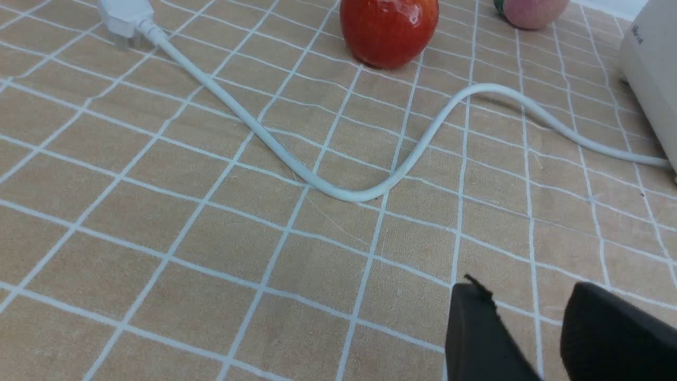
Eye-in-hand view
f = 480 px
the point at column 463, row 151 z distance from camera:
0.353 meters
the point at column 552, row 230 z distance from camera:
0.319 meters
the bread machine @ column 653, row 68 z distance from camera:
0.419 meters
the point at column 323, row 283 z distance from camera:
0.234 meters
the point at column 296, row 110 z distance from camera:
0.325 meters
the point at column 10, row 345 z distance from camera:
0.174 meters
